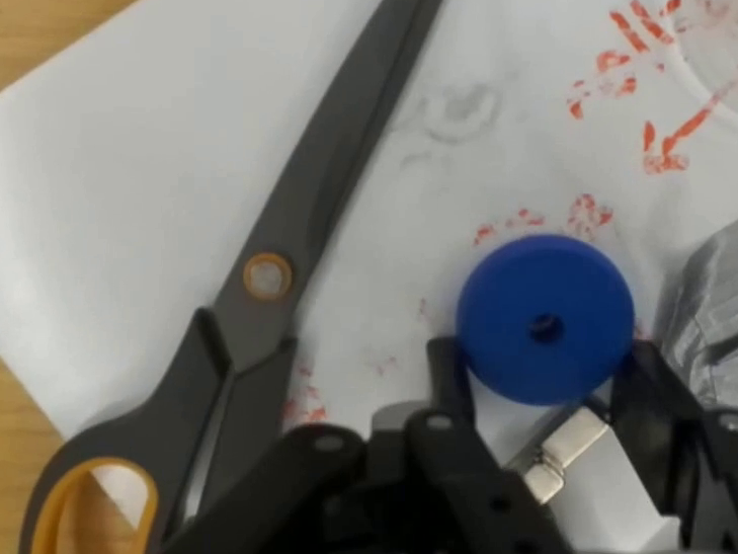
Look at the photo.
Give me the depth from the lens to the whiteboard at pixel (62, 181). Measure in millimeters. 164
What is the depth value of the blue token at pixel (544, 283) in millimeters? 151
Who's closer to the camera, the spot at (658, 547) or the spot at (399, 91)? spot at (399, 91)
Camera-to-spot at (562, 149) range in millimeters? 155
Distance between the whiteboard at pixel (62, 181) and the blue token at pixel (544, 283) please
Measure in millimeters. 105
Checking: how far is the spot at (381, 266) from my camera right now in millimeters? 164
